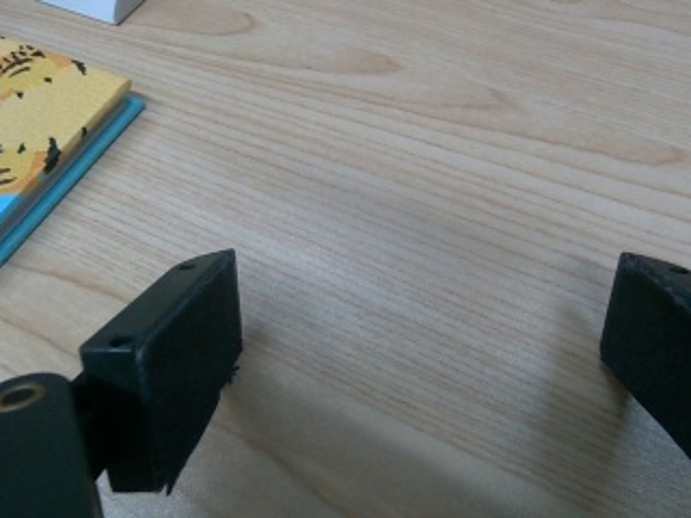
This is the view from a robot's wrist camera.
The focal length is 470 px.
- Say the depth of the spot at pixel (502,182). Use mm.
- 120 mm
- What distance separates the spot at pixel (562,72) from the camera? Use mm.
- 137 mm
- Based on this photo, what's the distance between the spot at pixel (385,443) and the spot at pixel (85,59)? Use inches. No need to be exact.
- 6 in
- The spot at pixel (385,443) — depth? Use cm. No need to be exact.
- 9 cm
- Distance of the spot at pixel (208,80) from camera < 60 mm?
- no
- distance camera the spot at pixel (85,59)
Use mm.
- 151 mm
